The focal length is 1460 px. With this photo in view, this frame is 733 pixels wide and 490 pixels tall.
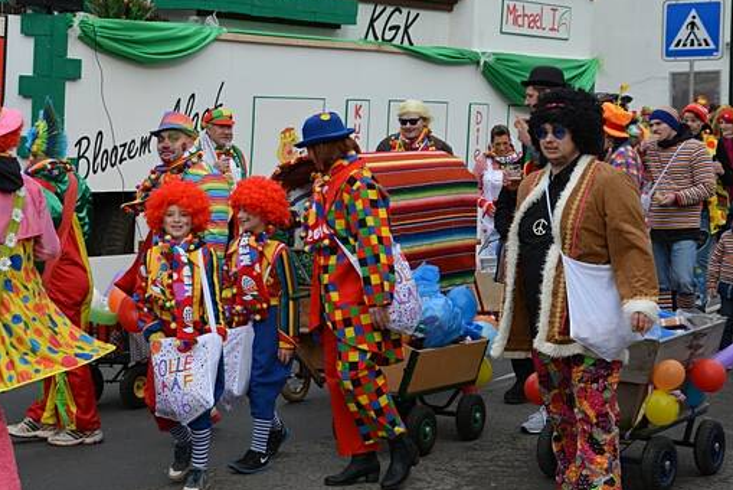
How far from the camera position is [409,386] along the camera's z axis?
25.9 ft

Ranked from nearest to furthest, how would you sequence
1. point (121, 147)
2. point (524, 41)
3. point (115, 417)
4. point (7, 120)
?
point (7, 120) → point (115, 417) → point (121, 147) → point (524, 41)

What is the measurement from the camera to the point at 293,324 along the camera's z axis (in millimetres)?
7705

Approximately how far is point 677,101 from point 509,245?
2658 centimetres

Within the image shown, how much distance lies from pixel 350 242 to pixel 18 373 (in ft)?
5.80

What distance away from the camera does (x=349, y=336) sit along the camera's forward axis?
7.04 meters

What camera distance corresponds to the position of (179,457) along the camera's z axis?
24.1 feet

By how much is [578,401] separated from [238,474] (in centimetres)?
198

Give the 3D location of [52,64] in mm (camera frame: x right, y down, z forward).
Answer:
(-2729, -1571, 12585)

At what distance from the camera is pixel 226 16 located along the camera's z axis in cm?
1503

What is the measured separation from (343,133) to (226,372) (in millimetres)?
1369

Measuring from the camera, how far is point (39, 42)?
1252 centimetres

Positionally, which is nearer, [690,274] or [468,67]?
[690,274]

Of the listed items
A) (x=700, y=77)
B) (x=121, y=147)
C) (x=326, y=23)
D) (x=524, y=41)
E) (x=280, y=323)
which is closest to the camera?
(x=280, y=323)

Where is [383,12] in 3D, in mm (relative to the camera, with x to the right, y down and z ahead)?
(208, -2804, 17542)

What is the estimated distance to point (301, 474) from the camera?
7.52 metres

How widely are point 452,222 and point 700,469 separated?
2.25 metres

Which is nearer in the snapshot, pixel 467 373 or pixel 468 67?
pixel 467 373

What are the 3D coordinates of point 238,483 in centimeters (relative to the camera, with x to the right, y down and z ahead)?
(-65, 120, 733)

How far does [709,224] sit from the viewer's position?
12.3 m

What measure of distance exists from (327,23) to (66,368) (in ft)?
34.2

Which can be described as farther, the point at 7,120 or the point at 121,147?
the point at 121,147

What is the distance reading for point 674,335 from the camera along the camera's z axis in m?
7.10
